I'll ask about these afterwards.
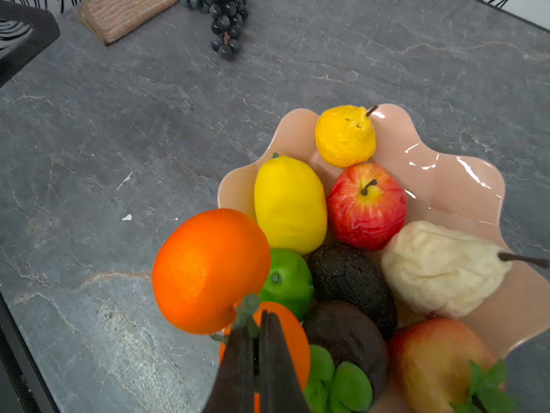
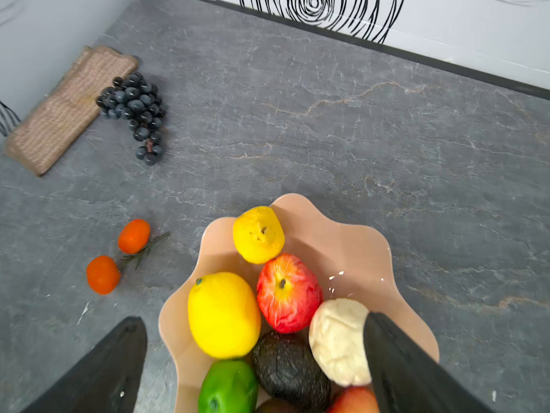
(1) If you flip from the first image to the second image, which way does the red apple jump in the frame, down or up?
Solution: down
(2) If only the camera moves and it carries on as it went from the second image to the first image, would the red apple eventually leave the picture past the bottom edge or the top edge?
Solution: the top edge
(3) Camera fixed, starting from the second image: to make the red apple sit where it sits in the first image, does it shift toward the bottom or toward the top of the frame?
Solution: toward the top
